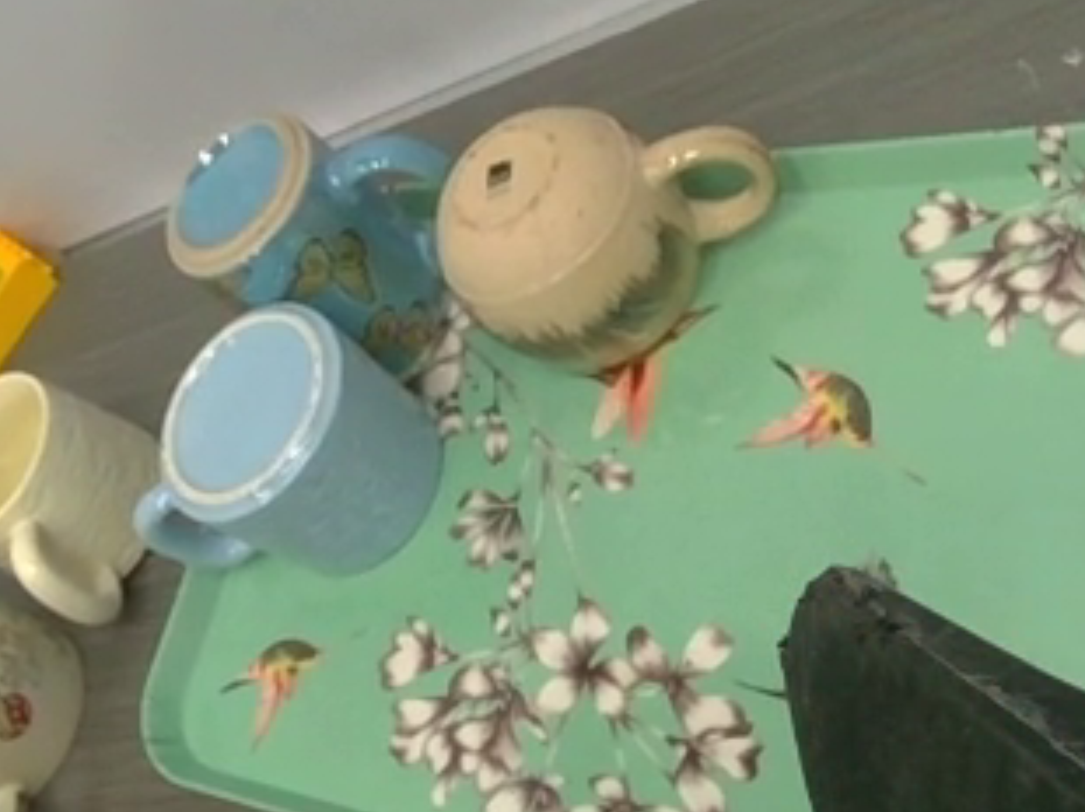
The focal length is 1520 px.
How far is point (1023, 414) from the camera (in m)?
0.52
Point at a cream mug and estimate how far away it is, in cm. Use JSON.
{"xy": [43, 470], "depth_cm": 72.9}
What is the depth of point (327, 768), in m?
0.64
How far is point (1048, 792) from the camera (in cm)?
9.3
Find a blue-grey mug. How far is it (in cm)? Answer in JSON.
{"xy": [299, 442], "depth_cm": 61.2}
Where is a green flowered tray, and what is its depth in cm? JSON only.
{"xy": [960, 390], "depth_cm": 53.9}
